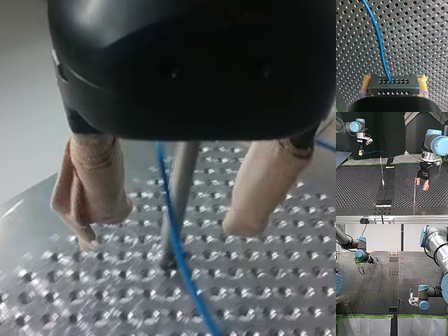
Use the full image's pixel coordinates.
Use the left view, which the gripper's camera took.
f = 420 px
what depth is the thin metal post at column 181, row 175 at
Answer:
approx. 0.226 meters
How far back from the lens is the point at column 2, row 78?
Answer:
approx. 0.428 meters
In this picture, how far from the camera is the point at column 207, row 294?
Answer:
approx. 0.257 meters
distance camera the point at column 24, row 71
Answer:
approx. 0.445 meters
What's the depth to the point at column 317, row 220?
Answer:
approx. 0.318 meters
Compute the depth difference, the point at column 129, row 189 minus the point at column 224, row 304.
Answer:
approx. 0.066 meters
